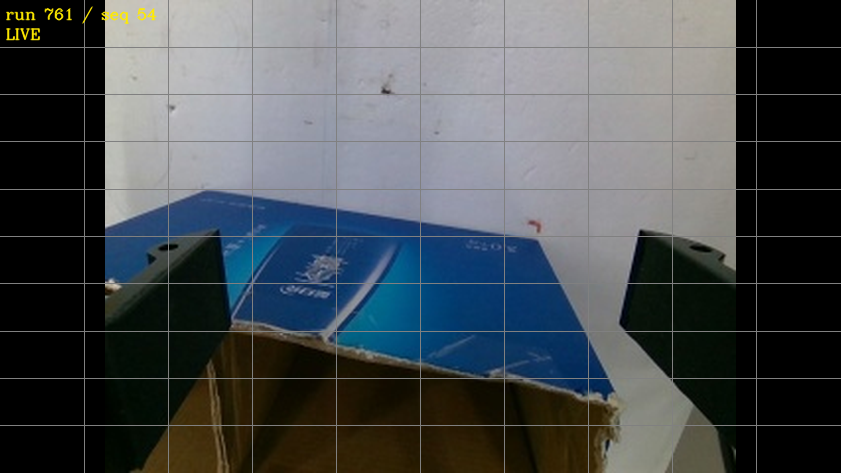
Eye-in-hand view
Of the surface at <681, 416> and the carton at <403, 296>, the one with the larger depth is the surface at <681, 416>.
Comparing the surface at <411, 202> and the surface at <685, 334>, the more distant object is the surface at <411, 202>.
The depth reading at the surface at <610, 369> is 0.34 m.
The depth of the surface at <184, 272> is 0.08 m.
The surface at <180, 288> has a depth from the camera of 0.08 m.
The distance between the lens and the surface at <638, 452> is 0.36 m.
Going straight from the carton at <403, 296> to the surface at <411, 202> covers 0.12 m.
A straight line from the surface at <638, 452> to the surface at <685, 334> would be 0.34 m long.
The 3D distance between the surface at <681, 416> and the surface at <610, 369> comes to 0.07 m.
